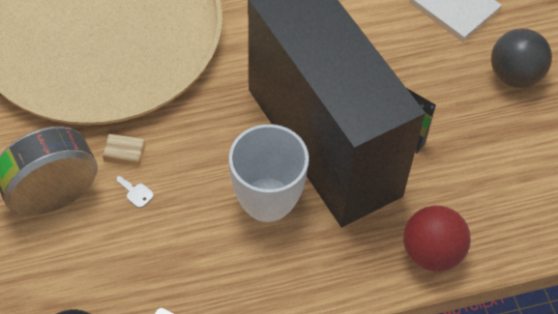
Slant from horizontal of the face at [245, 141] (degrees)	88
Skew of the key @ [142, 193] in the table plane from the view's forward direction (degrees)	51
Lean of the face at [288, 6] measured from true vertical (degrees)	90
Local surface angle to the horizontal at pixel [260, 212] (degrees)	80
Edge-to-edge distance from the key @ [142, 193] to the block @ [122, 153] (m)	0.014
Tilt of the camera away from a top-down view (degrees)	32
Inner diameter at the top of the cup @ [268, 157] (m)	0.062
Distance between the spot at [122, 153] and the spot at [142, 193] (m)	0.043
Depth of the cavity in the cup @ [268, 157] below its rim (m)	0.070
